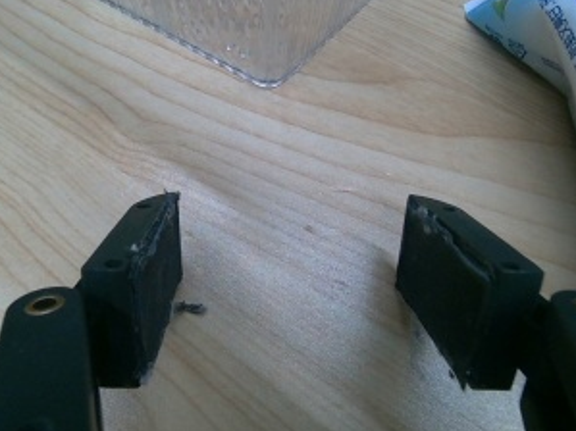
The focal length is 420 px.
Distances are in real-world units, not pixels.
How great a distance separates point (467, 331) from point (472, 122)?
0.281 ft

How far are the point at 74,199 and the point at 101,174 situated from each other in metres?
0.01

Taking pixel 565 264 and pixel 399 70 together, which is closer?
pixel 565 264

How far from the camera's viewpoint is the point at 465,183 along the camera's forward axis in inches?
4.95

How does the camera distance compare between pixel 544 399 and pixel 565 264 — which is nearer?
pixel 544 399

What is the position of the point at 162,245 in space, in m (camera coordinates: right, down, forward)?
(-0.024, 0.006, 0.079)

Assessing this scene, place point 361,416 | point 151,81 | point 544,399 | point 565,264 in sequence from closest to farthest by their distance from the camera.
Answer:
point 544,399, point 361,416, point 565,264, point 151,81

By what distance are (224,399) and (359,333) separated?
0.115ft

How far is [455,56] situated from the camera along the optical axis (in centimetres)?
15.3

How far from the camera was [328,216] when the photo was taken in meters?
0.12

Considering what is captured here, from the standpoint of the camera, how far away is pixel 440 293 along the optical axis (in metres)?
0.08

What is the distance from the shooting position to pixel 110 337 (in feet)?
0.22

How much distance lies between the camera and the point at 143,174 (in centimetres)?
11.9

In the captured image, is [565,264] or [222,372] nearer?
[222,372]

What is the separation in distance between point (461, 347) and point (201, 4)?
0.12m

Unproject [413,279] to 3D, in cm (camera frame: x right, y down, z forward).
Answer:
(2.8, 1.4, 9.6)

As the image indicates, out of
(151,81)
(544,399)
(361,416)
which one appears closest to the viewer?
(544,399)

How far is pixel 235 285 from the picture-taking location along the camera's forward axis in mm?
105

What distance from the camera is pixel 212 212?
0.377 feet

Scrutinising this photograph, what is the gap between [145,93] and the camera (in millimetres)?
134

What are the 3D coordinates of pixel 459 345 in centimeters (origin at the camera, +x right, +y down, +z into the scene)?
(3.0, 2.3, 7.6)

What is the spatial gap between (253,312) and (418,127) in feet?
0.26

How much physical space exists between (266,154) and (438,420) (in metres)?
0.08
